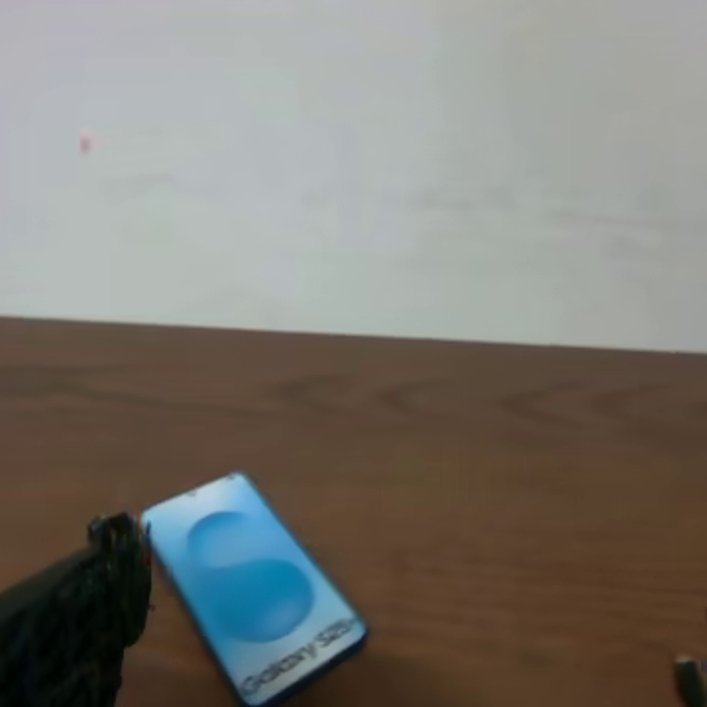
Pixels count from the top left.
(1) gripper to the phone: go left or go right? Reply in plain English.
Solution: Aligning the TCP with the phone requires a shift to the left.
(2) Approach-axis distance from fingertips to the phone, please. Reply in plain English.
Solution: The remaining forward travel before the fingers are even with the phone is 18.1 cm.
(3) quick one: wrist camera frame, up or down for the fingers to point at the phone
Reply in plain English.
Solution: In the camera picture, the vertical way to aim at the phone is down.
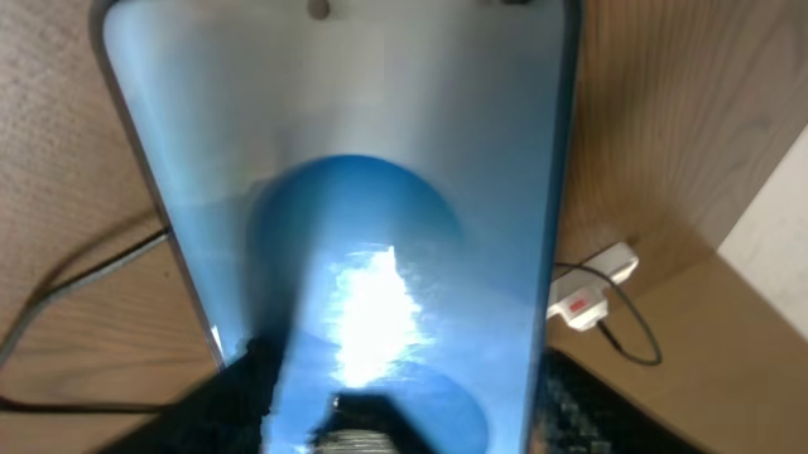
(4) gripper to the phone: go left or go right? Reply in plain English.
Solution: Aligning the TCP with the phone requires a shift to the left.
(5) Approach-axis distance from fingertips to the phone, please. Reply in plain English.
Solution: The remaining forward travel before the fingers are even with the phone is 0.6 cm.
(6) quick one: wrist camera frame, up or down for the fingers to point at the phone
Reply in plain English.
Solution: In the camera picture, the vertical way to aim at the phone is up.
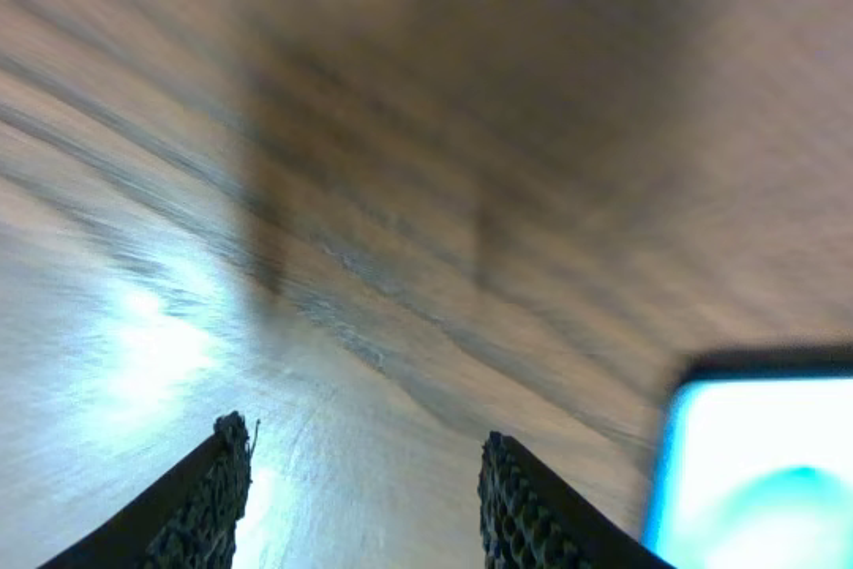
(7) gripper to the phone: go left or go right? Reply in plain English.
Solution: Aligning the TCP with the phone requires a shift to the right.
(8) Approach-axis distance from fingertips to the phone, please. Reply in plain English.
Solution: The remaining forward travel before the fingers are even with the phone is 3.2 cm.
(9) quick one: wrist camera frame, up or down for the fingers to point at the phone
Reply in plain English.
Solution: In the camera picture, the vertical way to aim at the phone is down.
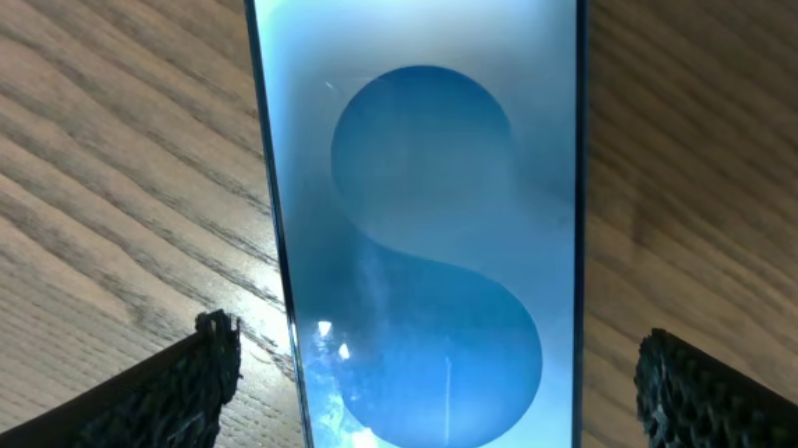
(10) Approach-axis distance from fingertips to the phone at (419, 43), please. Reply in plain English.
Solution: The remaining forward travel before the fingers are even with the phone is 4.0 cm.
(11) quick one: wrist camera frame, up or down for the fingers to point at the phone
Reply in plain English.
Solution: In the camera picture, the vertical way to aim at the phone is up.
